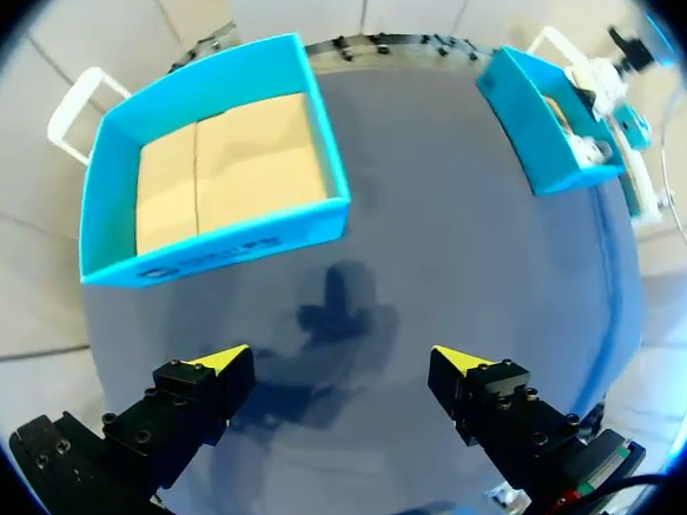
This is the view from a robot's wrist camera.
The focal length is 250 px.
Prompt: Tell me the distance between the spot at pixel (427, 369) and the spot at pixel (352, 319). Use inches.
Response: 5.6 inches

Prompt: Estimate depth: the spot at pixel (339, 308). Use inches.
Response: 13.6 inches

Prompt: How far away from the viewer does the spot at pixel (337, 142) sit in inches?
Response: 14.9 inches

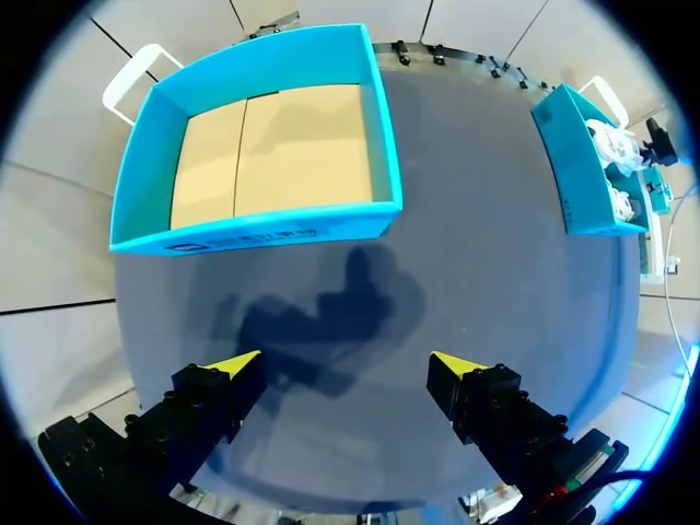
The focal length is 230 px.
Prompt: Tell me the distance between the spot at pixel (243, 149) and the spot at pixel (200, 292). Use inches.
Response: 9.8 inches

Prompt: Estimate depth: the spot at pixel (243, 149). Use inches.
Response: 12.6 inches

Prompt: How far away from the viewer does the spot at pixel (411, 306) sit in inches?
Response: 12.5 inches

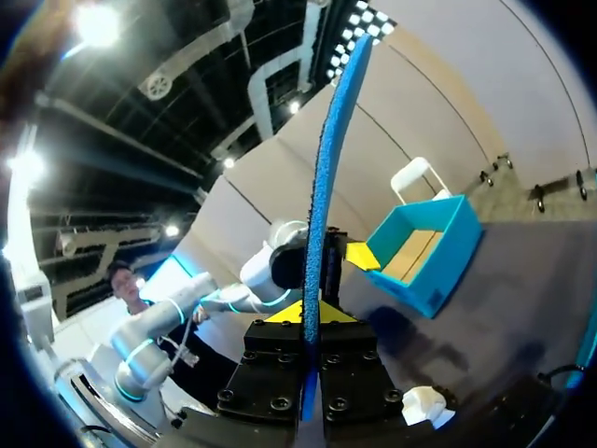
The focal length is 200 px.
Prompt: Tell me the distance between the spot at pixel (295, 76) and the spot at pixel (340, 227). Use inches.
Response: 192.6 inches

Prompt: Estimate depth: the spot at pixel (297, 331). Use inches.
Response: 3.0 inches

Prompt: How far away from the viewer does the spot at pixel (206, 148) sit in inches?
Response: 182.5 inches

